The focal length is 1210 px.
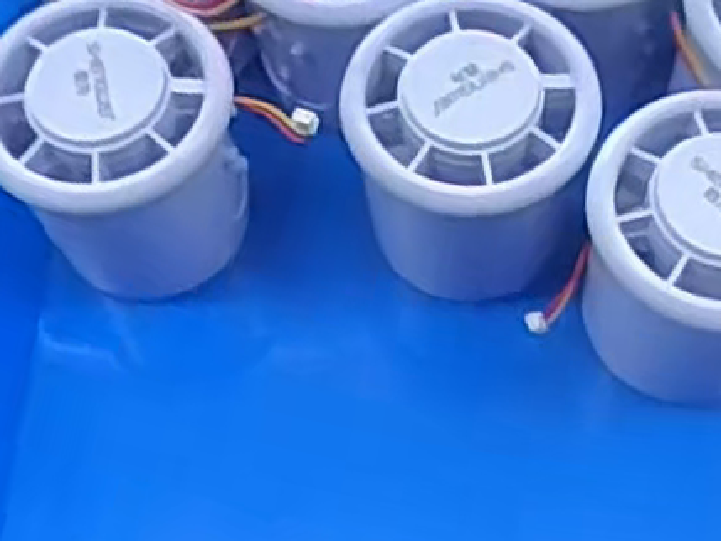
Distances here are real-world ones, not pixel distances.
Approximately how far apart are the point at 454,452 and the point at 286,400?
0.045 meters

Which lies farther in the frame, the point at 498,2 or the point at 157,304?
the point at 157,304

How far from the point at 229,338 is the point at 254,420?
0.023 meters

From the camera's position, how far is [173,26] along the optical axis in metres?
0.282

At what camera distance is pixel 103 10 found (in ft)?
0.932

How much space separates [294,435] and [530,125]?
0.329 feet

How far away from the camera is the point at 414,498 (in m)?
0.294

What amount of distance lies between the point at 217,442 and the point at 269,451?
0.013 m

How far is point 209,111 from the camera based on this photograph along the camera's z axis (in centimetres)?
27.1

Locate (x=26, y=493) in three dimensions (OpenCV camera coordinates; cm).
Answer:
(-7.8, 5.2, 29.1)

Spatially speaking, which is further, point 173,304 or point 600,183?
point 173,304

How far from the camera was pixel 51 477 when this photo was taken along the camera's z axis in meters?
0.293

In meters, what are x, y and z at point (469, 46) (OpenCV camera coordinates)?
(0.024, -0.050, 0.270)

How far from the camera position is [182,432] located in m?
0.305

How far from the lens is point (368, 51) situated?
27.3 cm

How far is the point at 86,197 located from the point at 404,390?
94 millimetres

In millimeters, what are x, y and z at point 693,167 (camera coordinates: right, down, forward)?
(70, -22, 252)

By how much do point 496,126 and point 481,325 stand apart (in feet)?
0.208

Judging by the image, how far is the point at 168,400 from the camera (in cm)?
30.7

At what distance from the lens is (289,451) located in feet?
0.998
